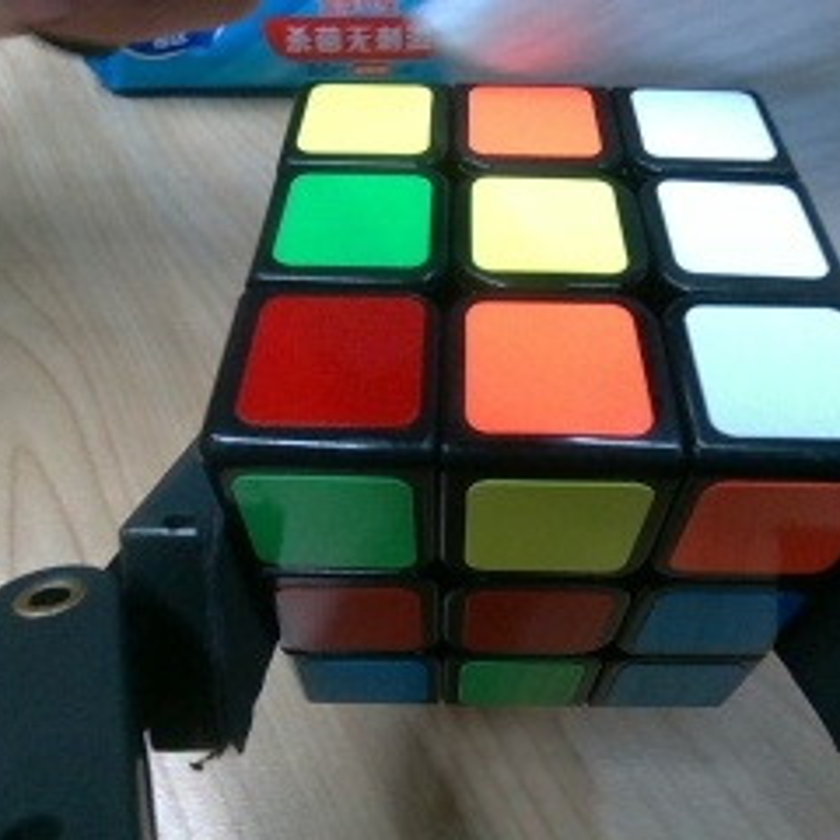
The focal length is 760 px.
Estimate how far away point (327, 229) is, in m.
0.078
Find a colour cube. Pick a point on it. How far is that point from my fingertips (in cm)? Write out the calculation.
Where the fingertips would meet: pixel (496, 463), depth ~ 11.2 cm
Colour cube: pixel (558, 439), depth ~ 6.4 cm
Ahead = object depth - fingertip depth = 6.4 - 11.2 = -4.8 cm
Right of the fingertips ~ 0.1 cm
Down from the fingertips ~ -0.5 cm
Distance = sqrt(ahead**2 + right**2 + down**2) = sqrt((-4.8)**2 + 0.1**2 + (-0.5)**2) = 4.8 cm
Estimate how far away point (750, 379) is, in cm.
6.7
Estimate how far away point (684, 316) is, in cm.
7.1
